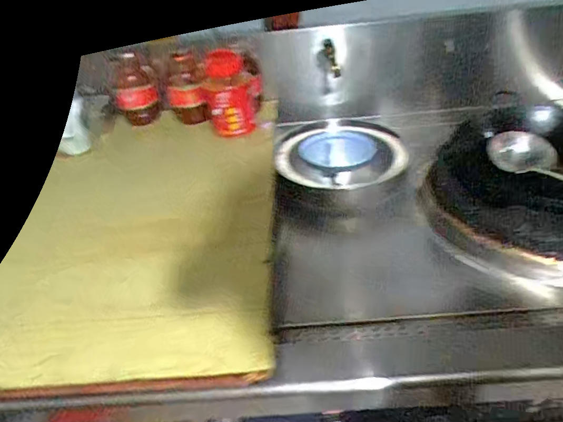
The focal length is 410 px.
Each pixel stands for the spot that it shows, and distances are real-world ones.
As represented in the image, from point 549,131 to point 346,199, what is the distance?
1.430 feet

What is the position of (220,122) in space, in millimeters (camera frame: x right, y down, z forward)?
(-124, -180, 826)

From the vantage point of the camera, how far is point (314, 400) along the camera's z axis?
518mm

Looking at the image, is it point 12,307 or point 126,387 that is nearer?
point 126,387

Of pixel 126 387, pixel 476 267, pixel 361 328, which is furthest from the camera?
pixel 476 267

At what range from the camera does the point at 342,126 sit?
1.00 metres

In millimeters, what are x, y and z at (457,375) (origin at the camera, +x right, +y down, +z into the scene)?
(216, 202, 500)

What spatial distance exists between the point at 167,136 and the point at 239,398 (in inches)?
23.63

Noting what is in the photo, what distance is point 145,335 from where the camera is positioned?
1.581 ft

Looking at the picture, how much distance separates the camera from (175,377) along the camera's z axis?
0.44 metres

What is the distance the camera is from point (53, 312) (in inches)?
20.82

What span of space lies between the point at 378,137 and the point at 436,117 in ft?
0.71

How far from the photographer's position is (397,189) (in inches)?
32.62

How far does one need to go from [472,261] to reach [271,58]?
2.192ft

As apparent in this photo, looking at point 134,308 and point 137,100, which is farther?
point 137,100

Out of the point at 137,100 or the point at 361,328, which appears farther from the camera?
the point at 137,100

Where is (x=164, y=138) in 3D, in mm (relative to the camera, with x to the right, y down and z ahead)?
(-262, -162, 911)

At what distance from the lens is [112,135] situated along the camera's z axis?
91.4 cm

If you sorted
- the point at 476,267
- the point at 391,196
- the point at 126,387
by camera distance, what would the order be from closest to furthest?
the point at 126,387, the point at 476,267, the point at 391,196

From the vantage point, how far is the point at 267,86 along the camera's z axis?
1.14m

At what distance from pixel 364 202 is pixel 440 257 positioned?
17.2 centimetres

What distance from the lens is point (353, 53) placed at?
1031 millimetres

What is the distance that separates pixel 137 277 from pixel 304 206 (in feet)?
1.26
